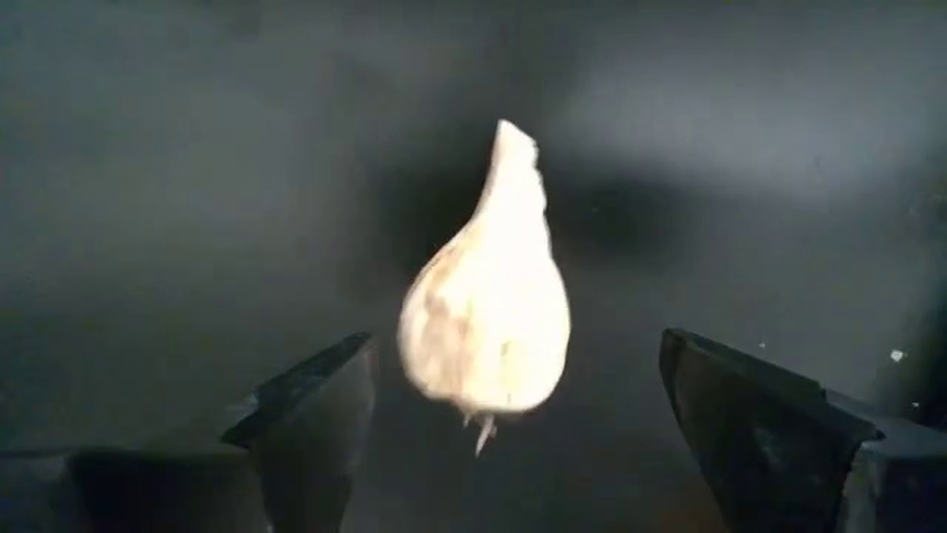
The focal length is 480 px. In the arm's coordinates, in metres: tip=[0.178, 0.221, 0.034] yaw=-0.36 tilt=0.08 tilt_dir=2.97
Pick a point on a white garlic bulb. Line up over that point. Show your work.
White garlic bulb: at (489, 320)
Going straight down, the gripper lands at: (528, 345)
Gap right in the image ≈ -0.010 m
Gap up in the image ≈ 0.006 m
Image right, in the arm's axes = (cos(yaw), sin(yaw)) = (cos(-0.36), sin(-0.36)) = (0.936, -0.352)
Image up, in the arm's axes = (-sin(yaw), cos(yaw)) = (0.352, 0.936)
Move = gap right * image right + gap up * image up = -0.010 * (0.936, -0.352) + 0.006 * (0.352, 0.936) = (-0.007, 0.009) m
New position = tip + move = (0.178, 0.221) + (-0.007, 0.009) = (0.171, 0.230) m
Length of the move = sqrt((-0.007)^2 + 0.009^2) = 0.011 m
Lined up before moving (within 0.02 m)? 0.011 < 0.02, so yes
